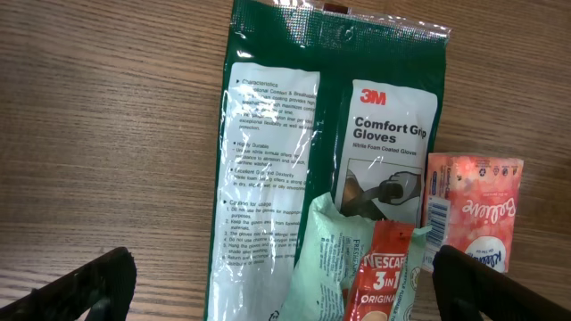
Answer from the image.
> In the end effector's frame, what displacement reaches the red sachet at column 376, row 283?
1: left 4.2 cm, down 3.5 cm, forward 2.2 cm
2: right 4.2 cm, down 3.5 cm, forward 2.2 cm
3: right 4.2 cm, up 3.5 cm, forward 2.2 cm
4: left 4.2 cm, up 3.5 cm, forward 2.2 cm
2: right 4.2 cm, down 3.5 cm, forward 2.2 cm
